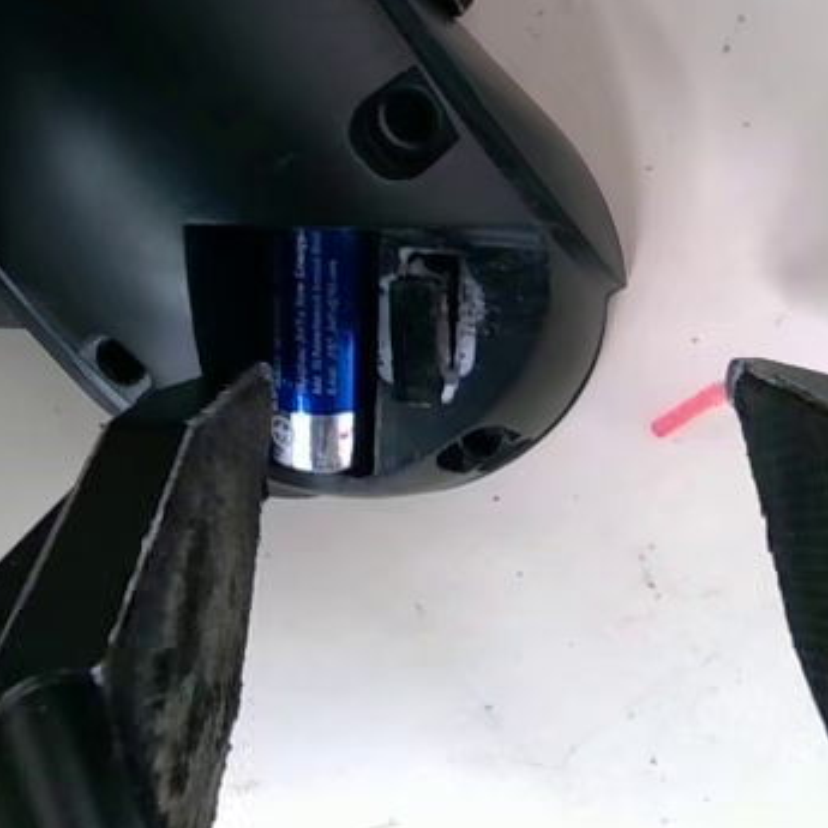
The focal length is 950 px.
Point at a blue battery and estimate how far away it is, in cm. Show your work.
Position in the image: (320, 262)
Edges: (274, 351), (361, 351)
Apparent span = 361 - 274 = 87 px
Physical span: about 1.0 cm
Depth = focal length * physical span / apparent span = 950 * 1.0 / 87 = 10.9 cm
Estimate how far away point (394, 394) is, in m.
0.111
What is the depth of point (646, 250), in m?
0.124
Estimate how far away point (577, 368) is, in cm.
11.0
